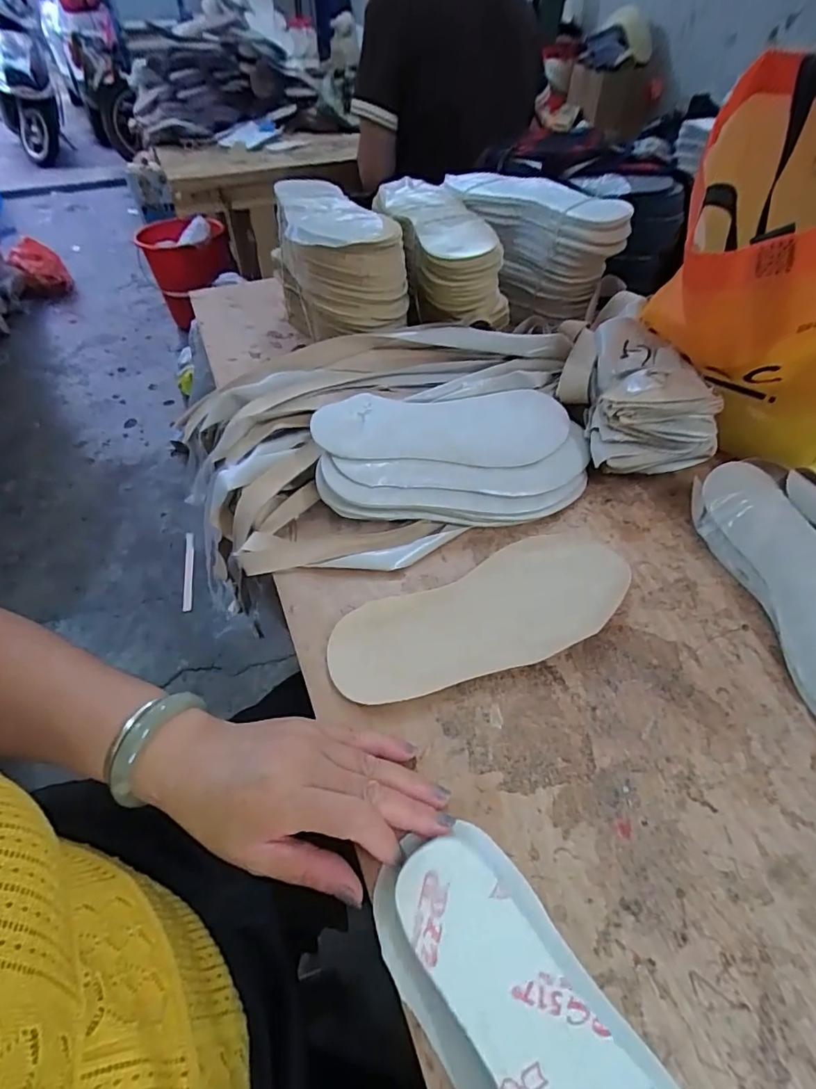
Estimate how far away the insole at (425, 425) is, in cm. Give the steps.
Endpoints: (310, 433), (570, 425)
Physical span ≈ 23.4 cm
Apparent span = √((570 - 310)² + (433 - 425)²) = 260 px
Focal length ≈ 510 px
Distance from the camera = focal length · physical span / apparent span = 510 · 23.4 / 260 = 45.9 cm
